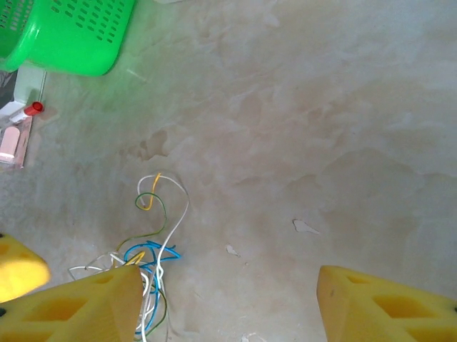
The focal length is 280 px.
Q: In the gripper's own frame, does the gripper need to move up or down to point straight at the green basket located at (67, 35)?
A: It's up.
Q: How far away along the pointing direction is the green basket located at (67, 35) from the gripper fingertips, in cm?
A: 24 cm from the fingertips.
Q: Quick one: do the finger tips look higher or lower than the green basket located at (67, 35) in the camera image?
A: In the camera image, the finger tips appear lower than the green basket located at (67, 35).
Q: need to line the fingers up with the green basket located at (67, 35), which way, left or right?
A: Should be left.
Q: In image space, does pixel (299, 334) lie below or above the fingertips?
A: Pixel (299, 334) appears below the fingertips in the camera image.
